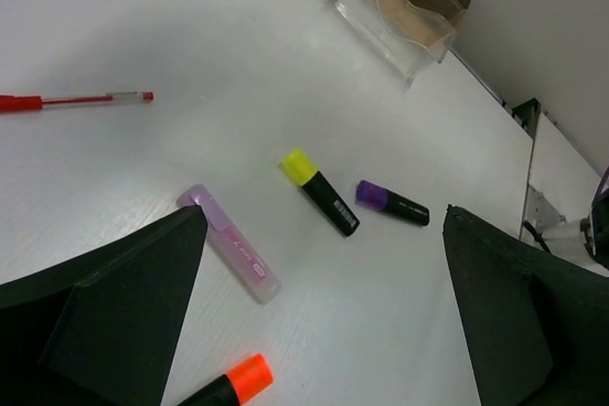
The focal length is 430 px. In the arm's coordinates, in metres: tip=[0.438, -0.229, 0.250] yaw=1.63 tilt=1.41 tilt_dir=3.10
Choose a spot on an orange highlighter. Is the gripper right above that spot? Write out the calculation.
Orange highlighter: at (233, 388)
Where the gripper would land: (165, 318)
Gap right in the picture ≈ 0.055 m
Gap up in the picture ≈ -0.047 m
Picture right, in the arm's axes = (cos(yaw), sin(yaw)) = (cos(1.63), sin(1.63)) = (-0.059, 0.998)
Picture up, in the arm's axes = (-sin(yaw), cos(yaw)) = (-0.998, -0.059)
Move = gap right × picture right + gap up × picture up = 0.055 × (-0.059, 0.998) + (-0.047) × (-0.998, -0.059) = (0.044, 0.058) m
Target = tip + move = (0.438, -0.229) + (0.044, 0.058) = (0.482, -0.171) m
Length of the move = √(0.044² + 0.058²) = 0.073 m
Lined up (within 0.02 m)? 0.073 ≥ 0.02, so no
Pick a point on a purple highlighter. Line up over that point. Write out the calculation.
Purple highlighter: at (226, 238)
Where the gripper would land: (165, 318)
Gap right in the picture ≈ 0.036 m
Gap up in the picture ≈ 0.066 m
Picture right, in the arm's axes = (cos(yaw), sin(yaw)) = (cos(1.63), sin(1.63)) = (-0.059, 0.998)
Picture up, in the arm's axes = (-sin(yaw), cos(yaw)) = (-0.998, -0.059)
Move = gap right × picture right + gap up × picture up = 0.036 × (-0.059, 0.998) + 0.066 × (-0.998, -0.059) = (-0.068, 0.032) m
Target = tip + move = (0.438, -0.229) + (-0.068, 0.032) = (0.370, -0.197) m
Length of the move = √((-0.068)² + 0.032²) = 0.075 m
Lined up before moving (within 0.02 m)? 0.075 ≥ 0.02, so no
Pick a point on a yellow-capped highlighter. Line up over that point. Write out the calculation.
Yellow-capped highlighter: at (297, 167)
Where the gripper would land: (165, 318)
Gap right in the picture ≈ 0.099 m
Gap up in the picture ≈ 0.151 m
Picture right, in the arm's axes = (cos(yaw), sin(yaw)) = (cos(1.63), sin(1.63)) = (-0.059, 0.998)
Picture up, in the arm's axes = (-sin(yaw), cos(yaw)) = (-0.998, -0.059)
Move = gap right × picture right + gap up × picture up = 0.099 × (-0.059, 0.998) + 0.151 × (-0.998, -0.059) = (-0.157, 0.090) m
Target = tip + move = (0.438, -0.229) + (-0.157, 0.090) = (0.281, -0.139) m
Length of the move = √((-0.157)² + 0.090²) = 0.181 m
Lined up before moving (within 0.02 m)? 0.181 ≥ 0.02, so no
